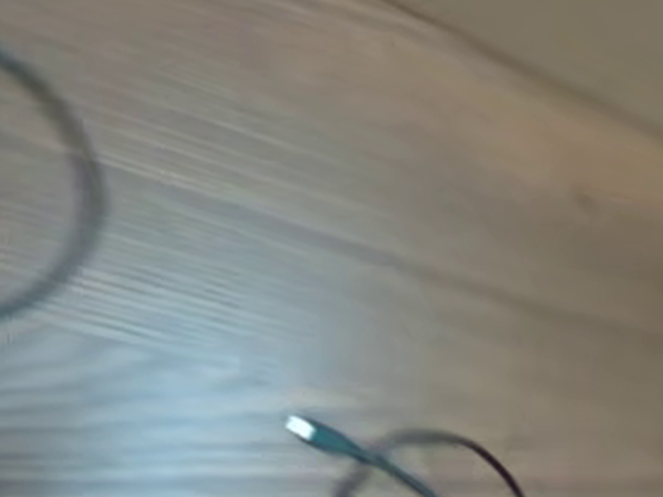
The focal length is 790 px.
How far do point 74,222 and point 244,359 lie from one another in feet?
0.363

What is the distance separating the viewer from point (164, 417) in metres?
0.406

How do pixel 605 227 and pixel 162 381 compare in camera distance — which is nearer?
pixel 162 381

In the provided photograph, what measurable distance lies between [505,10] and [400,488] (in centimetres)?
30.4

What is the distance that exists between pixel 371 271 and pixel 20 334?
0.193 metres

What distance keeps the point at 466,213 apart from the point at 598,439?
0.582 feet

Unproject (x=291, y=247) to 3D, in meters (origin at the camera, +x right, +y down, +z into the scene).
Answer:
(-0.022, 0.000, 0.455)

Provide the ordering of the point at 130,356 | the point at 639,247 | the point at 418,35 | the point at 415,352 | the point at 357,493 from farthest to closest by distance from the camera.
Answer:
the point at 639,247, the point at 418,35, the point at 415,352, the point at 357,493, the point at 130,356

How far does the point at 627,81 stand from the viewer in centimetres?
55.1

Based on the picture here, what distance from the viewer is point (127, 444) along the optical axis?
0.396 meters

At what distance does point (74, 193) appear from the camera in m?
0.414

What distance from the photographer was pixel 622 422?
526 millimetres

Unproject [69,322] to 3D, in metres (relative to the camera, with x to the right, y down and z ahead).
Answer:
(-0.128, 0.037, 0.398)

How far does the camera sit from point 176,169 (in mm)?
438

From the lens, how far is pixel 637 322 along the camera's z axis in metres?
0.550

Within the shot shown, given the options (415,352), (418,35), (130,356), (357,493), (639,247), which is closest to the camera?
(130,356)

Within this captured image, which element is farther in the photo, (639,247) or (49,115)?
(639,247)

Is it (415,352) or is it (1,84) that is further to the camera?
(415,352)

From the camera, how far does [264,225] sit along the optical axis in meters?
0.452

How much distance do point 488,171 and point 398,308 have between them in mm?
119

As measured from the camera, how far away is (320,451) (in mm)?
434

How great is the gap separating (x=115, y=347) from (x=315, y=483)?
0.129m

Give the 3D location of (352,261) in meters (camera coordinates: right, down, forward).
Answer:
(0.013, 0.009, 0.468)
